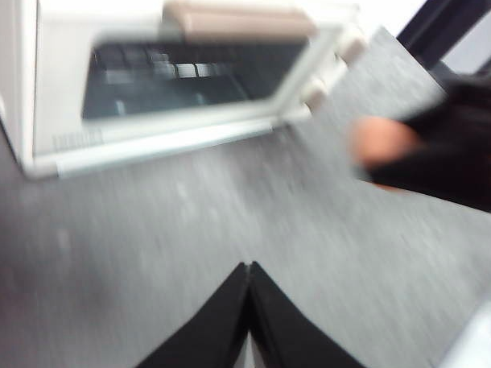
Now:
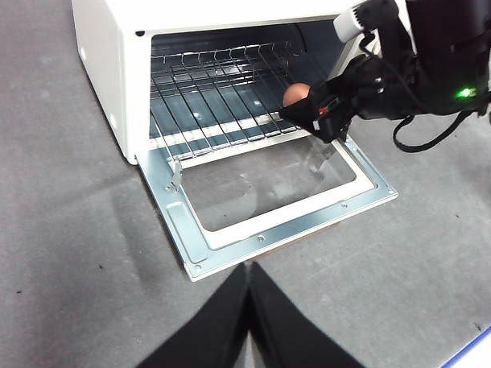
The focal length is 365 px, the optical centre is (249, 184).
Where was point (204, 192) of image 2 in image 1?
[128, 208]
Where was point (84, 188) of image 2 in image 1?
out of view
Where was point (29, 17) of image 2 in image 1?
out of view
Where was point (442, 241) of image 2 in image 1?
[391, 265]
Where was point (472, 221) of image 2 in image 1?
[417, 242]
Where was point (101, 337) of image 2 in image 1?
out of view
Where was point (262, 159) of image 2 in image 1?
[202, 168]
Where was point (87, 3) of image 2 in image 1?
out of view
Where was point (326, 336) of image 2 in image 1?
on the gripper
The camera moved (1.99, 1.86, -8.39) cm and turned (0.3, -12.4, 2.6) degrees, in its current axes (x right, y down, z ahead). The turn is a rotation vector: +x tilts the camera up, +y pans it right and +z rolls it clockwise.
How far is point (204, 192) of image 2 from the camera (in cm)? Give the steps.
In image 1: (128, 208)
Lens distortion: small
With the camera's turn undone = (128, 208) rotated by (-0.3, 12.4, -2.6) degrees = (212, 212)
Parallax in y = 212 - 192 = 20 px
Pixels from centre = 212 - 184 = 28 px
Depth = (focal length · move down - pixels from centre · move ahead) / parallax = (365 · 1.86 - 28 · (-8.39)) / 20 = (678.9 - (-234.92)) / 20 = 913.82 / 20 = 45.7 cm
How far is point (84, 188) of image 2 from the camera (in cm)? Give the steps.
In image 1: out of view, so can't triangulate
Depth by eye ≈ 42.0 cm
